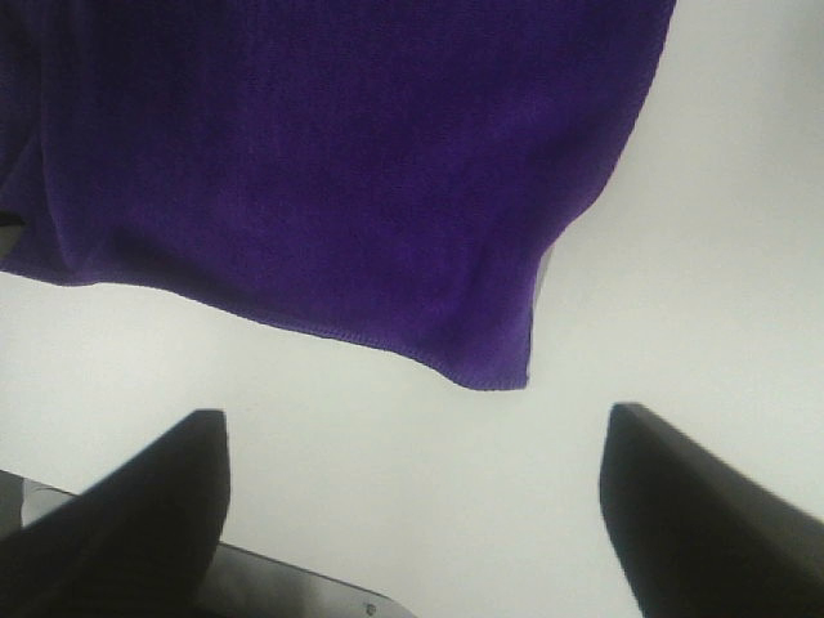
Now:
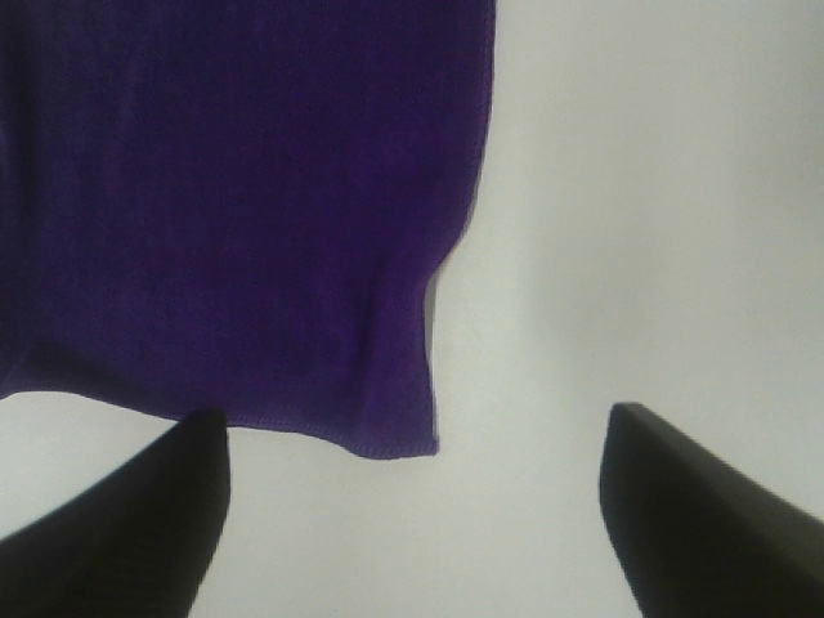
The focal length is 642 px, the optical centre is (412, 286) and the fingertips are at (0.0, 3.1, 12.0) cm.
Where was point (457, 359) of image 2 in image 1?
[561, 308]
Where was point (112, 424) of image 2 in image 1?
[206, 317]
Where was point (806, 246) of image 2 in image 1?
out of view
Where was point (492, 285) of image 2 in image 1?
[611, 253]
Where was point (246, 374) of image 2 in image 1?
[346, 293]
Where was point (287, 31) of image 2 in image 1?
out of view
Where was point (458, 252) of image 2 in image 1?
[583, 218]
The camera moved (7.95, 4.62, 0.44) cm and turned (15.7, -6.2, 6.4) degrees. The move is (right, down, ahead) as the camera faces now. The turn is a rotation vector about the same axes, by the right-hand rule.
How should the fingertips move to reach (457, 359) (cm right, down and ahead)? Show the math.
Match in image 1: (561, 308)
Lens distortion: small
Without the rotation = (561, 308) rotated by (-15.7, 6.2, -6.4) degrees = (657, 471)
Shift in x = 657 - 457 = 200 px
Pixels from centre = 657 - 412 = 245 px
Depth = (focal length * move right - pixels from centre * move ahead) / shift = (642 * 7.95 - 245 * 0.44) / 200 = (5103.9 - 107.8) / 200 = 4996.1 / 200 = 25.0 cm
Right of the camera = (x - centre x) * depth / focal length = (457 - 412) * 25.0 / 642 = 1.8 cm
Down from the camera = (y - centre y) * depth / focal length = (359 - 286) * 25.0 / 642 = 2.8 cm
From the fingertips = (right, down, depth) - fingertips = (1.8, 2.8, 25.0) - (0.0, 3.1, 12.0) = (1.8, -0.3, 13.0) cm
Would the fingertips close on that exact spot? no
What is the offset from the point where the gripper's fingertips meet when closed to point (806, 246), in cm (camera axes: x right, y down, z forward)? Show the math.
Match in image 1: out of view, so can't triangulate
Depth by eye: about 21.1 cm
Right of the camera = (x - centre x) * depth / focal length = (806 - 412) * 21.1 / 642 = 12.9 cm
Down from the camera = (y - centre y) * depth / focal length = (246 - 286) * 21.1 / 642 = -1.3 cm
From the fingertips = (right, down, depth) - fingertips = (12.9, -1.3, 21.1) - (0.0, 3.1, 12.0) = (12.9, -4.4, 9.1) cm
Would the fingertips close on that exact spot? no
